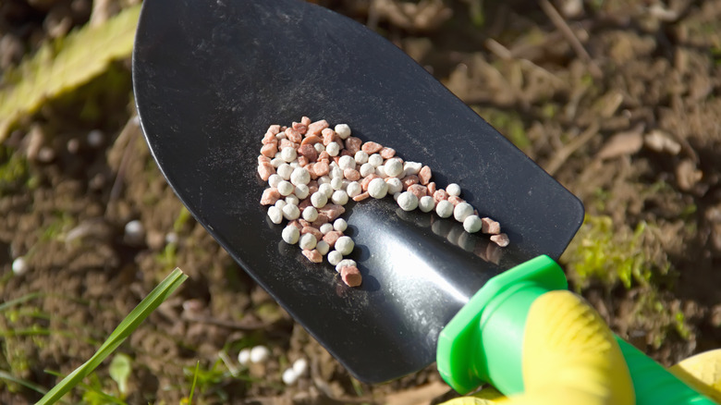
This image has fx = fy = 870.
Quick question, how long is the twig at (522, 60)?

0.027 meters end to end.

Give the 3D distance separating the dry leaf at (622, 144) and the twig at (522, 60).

Best guess: 0.041 meters.

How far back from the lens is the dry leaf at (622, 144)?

It's 0.242 meters away.

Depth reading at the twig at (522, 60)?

0.263 meters, roughly.

